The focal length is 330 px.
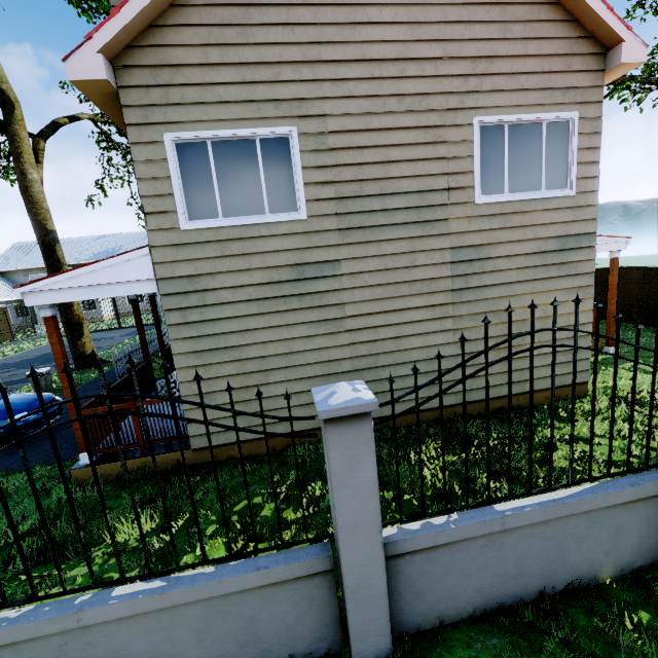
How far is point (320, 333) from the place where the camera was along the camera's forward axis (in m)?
5.81

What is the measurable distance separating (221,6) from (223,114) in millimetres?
1424

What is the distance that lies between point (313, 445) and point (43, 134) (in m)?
17.5

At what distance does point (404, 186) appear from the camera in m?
5.59

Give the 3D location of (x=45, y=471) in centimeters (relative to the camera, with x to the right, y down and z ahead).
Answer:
(-551, 277, 640)

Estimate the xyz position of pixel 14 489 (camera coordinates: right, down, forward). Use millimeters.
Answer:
(-5646, 2892, 5914)

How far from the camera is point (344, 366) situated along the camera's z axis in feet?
19.7

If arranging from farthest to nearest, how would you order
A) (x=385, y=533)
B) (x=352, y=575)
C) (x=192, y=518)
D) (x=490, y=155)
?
(x=490, y=155), (x=192, y=518), (x=385, y=533), (x=352, y=575)

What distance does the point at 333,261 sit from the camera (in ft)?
18.5

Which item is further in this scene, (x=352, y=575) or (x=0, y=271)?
(x=0, y=271)

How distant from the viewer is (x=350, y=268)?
5695mm

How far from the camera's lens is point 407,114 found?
213 inches

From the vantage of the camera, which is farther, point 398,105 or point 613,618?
point 398,105

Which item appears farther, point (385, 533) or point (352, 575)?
point (385, 533)

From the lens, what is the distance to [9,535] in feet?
15.1

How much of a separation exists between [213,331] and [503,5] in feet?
23.3

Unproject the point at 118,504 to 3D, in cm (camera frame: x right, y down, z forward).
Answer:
(-327, 273, 512)

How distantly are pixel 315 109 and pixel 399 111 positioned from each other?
54.7 inches

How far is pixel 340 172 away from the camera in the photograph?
5.40 meters

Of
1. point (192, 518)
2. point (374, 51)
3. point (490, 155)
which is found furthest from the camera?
point (490, 155)

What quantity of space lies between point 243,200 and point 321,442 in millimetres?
4367

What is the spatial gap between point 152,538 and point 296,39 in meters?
7.38

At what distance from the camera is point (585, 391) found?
692 cm
